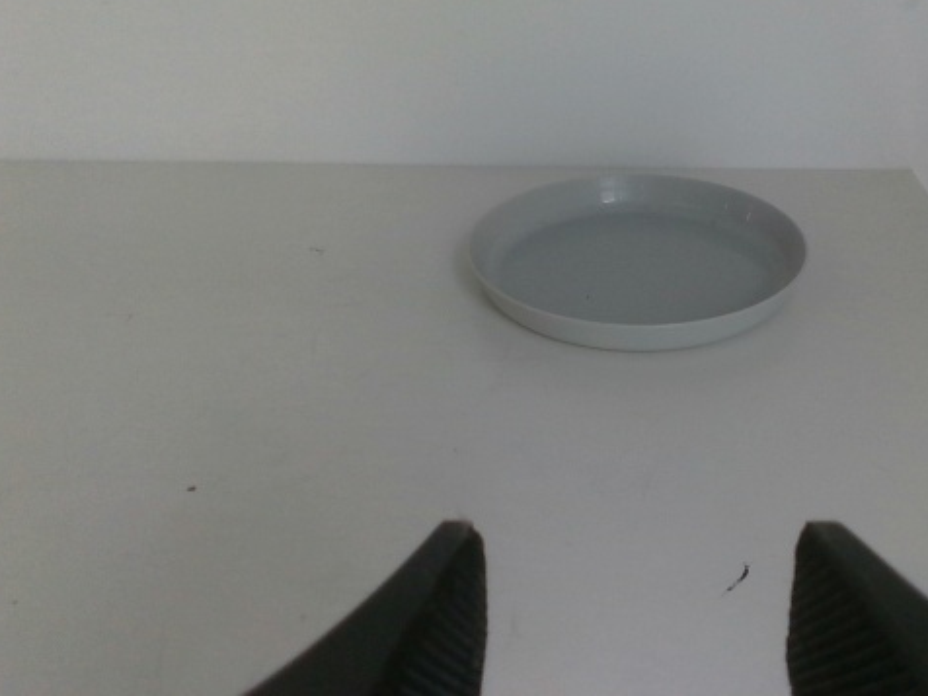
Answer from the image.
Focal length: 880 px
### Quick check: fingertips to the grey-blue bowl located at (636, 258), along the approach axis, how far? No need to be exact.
Along where the gripper points, the separation between its tips and the grey-blue bowl located at (636, 258) is 40 cm.

